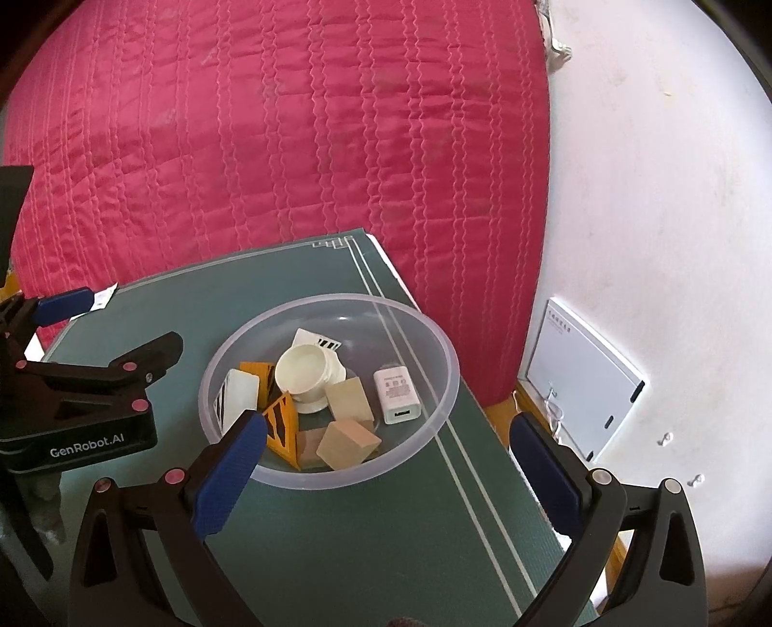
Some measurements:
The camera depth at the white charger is 23.0 cm.
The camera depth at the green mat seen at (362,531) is 16.1 cm.
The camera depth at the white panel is 70.4 cm.
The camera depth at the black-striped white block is 21.3 cm.
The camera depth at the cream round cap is 24.0 cm.
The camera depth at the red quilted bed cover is 49.6 cm.
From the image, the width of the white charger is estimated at 3.0 cm.
